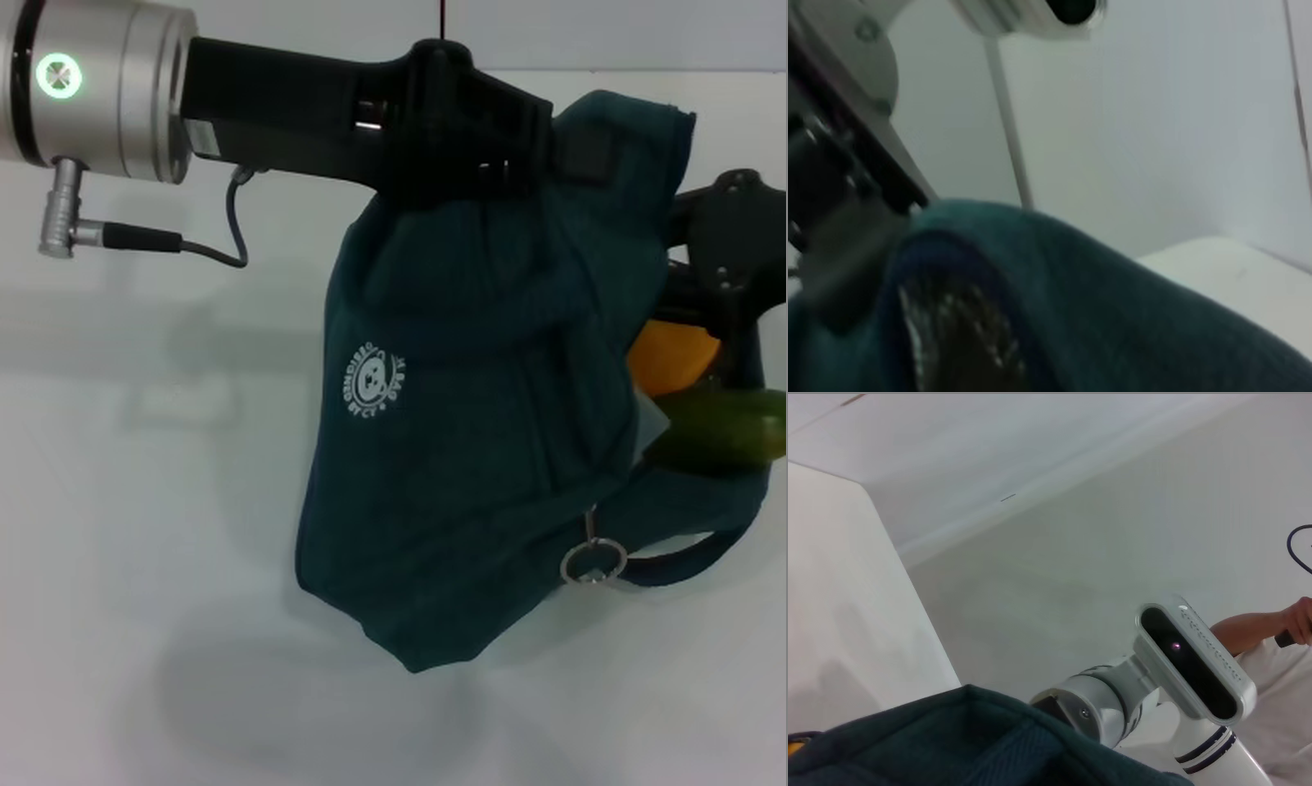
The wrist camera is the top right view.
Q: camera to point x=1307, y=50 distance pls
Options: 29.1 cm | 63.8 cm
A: 63.8 cm
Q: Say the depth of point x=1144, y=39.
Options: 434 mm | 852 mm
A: 852 mm
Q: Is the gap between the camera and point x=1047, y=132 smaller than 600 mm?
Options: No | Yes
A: No
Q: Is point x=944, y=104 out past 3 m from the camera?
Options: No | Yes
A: No
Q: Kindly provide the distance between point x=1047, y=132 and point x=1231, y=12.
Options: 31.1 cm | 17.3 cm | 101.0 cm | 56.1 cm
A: 56.1 cm
